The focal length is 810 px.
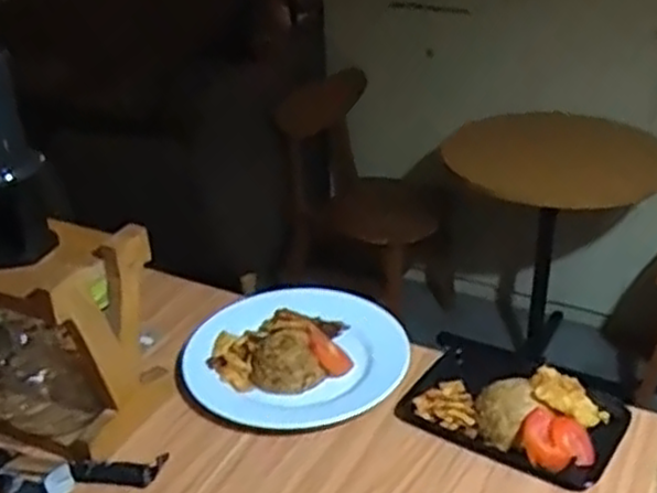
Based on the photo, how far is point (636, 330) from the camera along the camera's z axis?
100.30 inches

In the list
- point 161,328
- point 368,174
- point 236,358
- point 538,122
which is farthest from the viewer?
point 368,174

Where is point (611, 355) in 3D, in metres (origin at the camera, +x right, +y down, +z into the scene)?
(0.897, 0.346, 2.569)

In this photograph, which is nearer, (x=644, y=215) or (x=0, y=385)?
(x=0, y=385)

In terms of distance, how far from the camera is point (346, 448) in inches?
32.32

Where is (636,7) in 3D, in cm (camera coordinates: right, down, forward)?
(83.4, -64.7, 220.0)

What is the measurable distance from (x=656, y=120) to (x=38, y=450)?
1.985m

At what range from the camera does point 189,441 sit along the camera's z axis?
33.02 inches

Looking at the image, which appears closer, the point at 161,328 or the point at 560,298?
the point at 161,328

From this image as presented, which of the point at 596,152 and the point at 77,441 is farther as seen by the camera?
the point at 596,152

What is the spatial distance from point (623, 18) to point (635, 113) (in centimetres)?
27.4

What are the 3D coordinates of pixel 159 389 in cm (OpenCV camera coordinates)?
(-18.3, 15.5, 87.5)

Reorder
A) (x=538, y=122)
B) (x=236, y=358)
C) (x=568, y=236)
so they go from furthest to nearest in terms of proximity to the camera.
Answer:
(x=568, y=236) > (x=538, y=122) > (x=236, y=358)

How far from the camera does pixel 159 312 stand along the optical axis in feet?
3.449

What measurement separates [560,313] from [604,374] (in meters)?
0.249

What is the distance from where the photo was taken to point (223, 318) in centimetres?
100.5

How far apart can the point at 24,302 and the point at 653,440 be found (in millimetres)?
617

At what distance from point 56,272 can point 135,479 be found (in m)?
0.214

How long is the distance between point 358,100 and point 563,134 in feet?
3.513

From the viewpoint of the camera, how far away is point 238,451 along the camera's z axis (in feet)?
2.695

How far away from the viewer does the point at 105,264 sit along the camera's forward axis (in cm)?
77.6

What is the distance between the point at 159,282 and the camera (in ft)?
3.758

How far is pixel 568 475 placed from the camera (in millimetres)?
766
